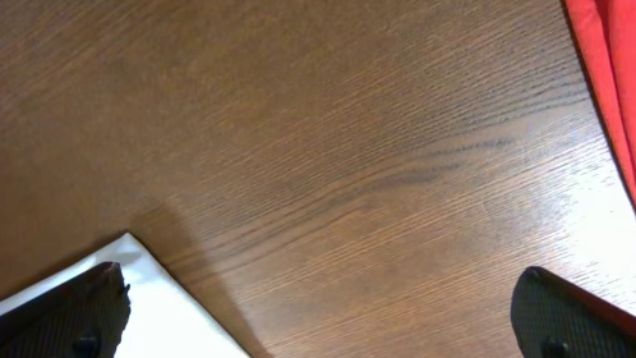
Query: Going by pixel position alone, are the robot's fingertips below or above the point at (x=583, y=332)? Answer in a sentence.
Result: In the frame, the robot's fingertips are above the point at (x=583, y=332).
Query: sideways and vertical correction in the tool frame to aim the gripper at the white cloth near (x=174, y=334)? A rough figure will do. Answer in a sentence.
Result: To line the gripper up with the white cloth near (x=174, y=334) in its own frame, it should move 12 cm left and 21 cm down.
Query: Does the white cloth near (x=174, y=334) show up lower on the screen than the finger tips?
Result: Yes.
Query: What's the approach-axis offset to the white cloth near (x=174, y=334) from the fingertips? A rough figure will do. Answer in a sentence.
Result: Along the tool axis, the white cloth near (x=174, y=334) sits beyond the tool tip by 16 cm.
